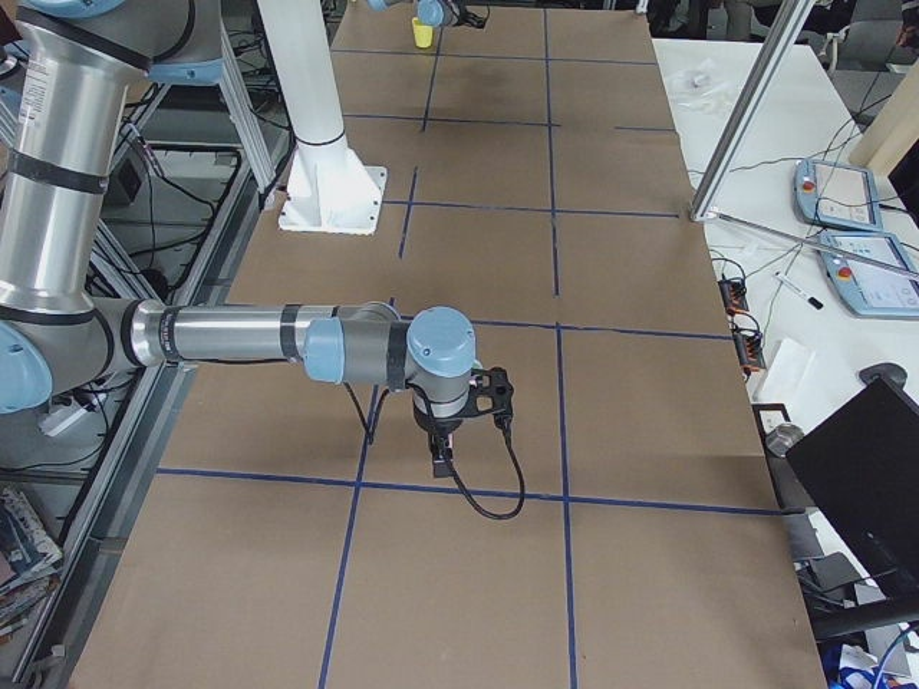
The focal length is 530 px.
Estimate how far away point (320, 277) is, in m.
1.327
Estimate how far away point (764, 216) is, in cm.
161.2
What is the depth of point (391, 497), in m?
1.007
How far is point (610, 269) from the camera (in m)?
1.349
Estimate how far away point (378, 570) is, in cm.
93.5
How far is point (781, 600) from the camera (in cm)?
90.8
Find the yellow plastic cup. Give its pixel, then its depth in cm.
(422, 33), 191.3 cm
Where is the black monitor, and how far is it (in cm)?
(862, 461), 82.1 cm
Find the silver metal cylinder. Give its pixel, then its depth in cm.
(778, 441), 108.2 cm
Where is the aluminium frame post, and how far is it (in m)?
(787, 25), 1.015 m
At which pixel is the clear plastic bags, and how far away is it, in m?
(698, 91), 1.954 m
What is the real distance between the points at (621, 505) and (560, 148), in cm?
110.1
